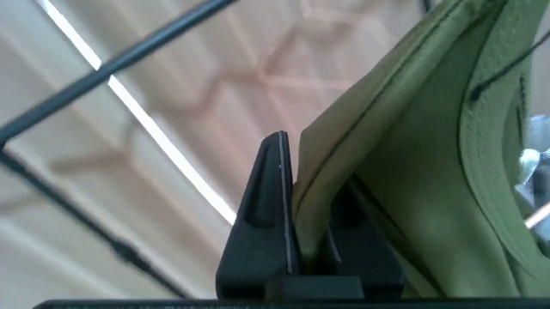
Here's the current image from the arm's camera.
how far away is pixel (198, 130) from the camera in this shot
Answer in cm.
66.2
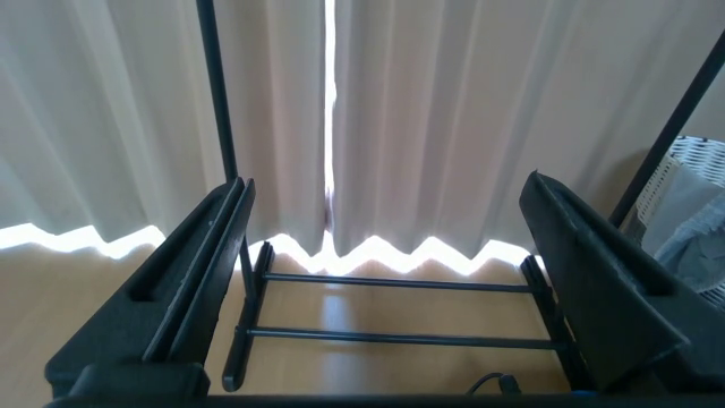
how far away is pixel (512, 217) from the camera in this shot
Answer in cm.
96.1
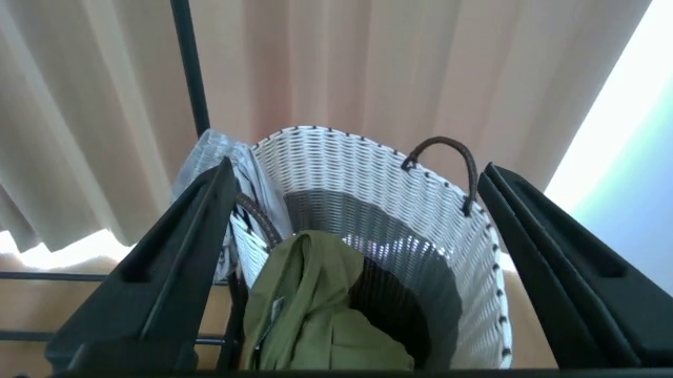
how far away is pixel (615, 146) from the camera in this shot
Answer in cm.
68.9
